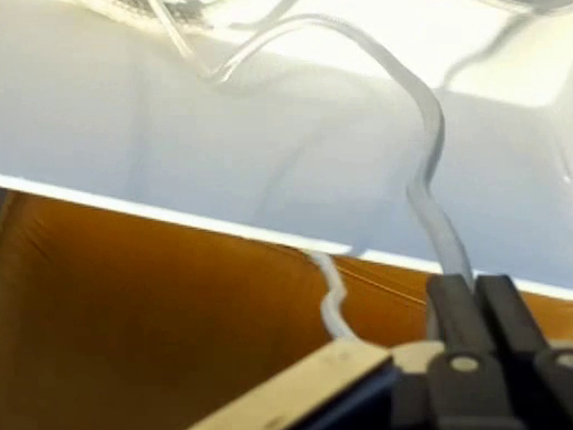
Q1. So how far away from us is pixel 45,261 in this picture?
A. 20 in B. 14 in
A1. A

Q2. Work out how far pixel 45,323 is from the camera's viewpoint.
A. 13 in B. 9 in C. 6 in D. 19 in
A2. D

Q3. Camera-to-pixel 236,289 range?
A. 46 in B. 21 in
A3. B

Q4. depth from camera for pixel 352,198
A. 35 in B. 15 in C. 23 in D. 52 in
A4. B

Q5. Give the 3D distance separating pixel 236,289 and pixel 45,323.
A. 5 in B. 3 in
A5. A

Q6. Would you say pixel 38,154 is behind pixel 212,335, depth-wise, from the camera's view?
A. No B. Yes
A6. A

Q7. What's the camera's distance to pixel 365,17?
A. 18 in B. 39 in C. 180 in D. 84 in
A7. A

